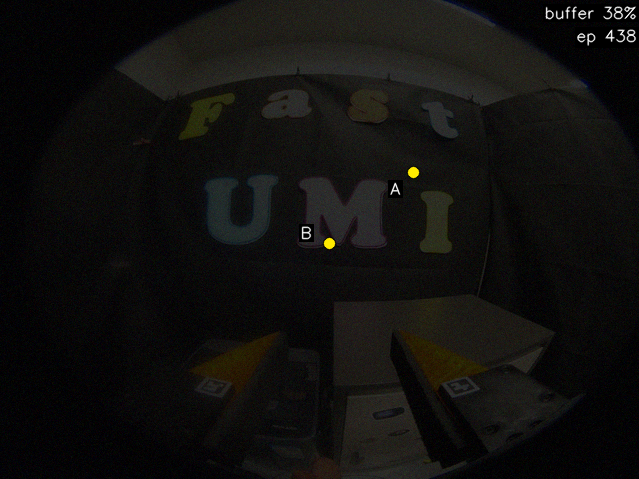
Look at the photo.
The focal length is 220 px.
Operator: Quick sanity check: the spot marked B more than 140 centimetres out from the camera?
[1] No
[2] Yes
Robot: [1] No
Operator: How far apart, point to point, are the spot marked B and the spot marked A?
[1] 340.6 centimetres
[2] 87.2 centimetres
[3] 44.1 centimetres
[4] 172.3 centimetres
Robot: [3] 44.1 centimetres
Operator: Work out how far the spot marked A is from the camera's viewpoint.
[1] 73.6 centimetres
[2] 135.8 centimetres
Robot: [1] 73.6 centimetres
